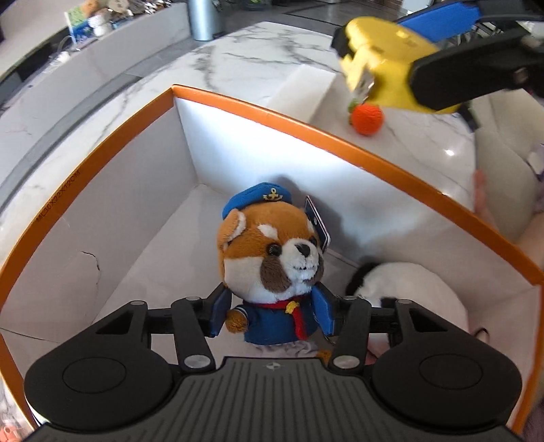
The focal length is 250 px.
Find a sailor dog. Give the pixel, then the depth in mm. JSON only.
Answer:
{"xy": [272, 258], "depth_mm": 124}

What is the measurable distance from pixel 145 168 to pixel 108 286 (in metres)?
0.104

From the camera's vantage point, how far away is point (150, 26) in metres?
1.101

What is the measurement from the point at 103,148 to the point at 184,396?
15.1 cm

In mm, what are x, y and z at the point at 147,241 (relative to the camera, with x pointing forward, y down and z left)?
(201, 13, 108)

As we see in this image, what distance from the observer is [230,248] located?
130mm

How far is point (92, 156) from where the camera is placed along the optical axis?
0.413ft

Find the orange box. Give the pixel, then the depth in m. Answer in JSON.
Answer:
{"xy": [339, 142], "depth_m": 0.112}

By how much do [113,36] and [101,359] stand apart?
5.617ft

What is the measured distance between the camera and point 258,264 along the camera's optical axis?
0.406ft

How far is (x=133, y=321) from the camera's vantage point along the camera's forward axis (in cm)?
7.4

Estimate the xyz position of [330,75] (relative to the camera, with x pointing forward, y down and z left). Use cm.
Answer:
(30.3, -21.2, -8.2)

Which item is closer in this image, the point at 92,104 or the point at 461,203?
the point at 461,203

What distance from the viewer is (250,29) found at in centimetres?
47.7

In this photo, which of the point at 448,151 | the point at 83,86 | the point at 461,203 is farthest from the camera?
the point at 83,86

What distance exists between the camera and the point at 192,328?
7.8 cm

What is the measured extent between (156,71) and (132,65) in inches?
51.76

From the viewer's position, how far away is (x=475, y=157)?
11.17 inches

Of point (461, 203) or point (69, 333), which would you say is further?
point (461, 203)
